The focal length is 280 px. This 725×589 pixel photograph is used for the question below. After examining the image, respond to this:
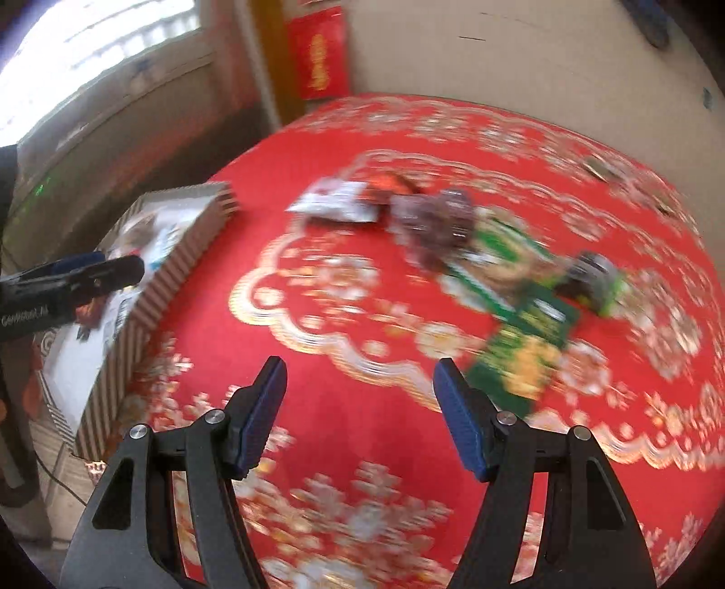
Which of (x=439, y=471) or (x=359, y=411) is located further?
(x=359, y=411)

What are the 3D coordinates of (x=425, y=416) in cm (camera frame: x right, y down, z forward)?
(3.9, 7.0, 14.8)

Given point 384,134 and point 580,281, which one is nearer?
point 580,281

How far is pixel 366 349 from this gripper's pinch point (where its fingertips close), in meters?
0.049

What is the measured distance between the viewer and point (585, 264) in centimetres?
15.9

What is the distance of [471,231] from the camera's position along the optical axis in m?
0.198

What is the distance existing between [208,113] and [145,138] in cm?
16.7

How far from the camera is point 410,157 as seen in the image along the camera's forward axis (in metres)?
0.312

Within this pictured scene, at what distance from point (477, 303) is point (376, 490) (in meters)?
0.139

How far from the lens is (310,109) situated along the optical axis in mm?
662

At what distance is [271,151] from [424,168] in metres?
0.247

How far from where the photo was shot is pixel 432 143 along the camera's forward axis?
13.14 inches

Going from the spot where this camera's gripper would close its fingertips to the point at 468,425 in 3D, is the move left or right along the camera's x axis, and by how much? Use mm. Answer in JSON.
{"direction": "right", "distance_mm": 33}

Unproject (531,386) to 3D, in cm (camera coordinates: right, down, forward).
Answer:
(10.3, 5.4, 13.8)

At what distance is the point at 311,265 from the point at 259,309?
5.5cm

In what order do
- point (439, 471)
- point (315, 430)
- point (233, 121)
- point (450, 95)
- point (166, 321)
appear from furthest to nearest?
point (233, 121) > point (450, 95) > point (166, 321) > point (315, 430) > point (439, 471)

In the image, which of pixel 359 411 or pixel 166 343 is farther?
pixel 166 343

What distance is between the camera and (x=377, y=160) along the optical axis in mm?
317

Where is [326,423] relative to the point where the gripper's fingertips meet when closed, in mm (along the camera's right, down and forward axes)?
(-21, 39, 24)

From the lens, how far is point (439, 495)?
0.393ft

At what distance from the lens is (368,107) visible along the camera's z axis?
460 mm

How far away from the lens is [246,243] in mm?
257

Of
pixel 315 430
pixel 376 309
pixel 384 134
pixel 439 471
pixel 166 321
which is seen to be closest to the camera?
pixel 439 471

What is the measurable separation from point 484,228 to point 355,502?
0.208m

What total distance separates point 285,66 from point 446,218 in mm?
691

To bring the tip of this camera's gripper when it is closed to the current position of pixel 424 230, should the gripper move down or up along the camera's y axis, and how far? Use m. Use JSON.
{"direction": "up", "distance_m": 0.082}

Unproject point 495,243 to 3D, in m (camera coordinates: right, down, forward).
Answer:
(0.100, -0.039, 0.187)
